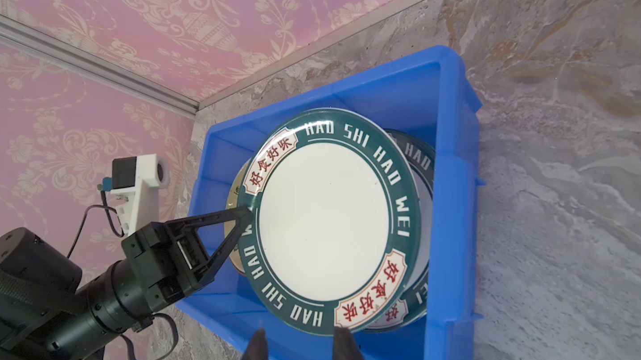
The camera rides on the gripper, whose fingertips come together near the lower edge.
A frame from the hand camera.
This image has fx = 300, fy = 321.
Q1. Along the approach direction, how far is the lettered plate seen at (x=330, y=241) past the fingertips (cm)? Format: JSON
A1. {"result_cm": 15.0}

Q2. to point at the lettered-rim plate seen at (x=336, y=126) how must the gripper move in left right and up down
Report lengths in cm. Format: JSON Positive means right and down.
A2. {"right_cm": 3.7, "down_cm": -0.4}

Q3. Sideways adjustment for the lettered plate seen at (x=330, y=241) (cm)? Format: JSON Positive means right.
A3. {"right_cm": 3.1}

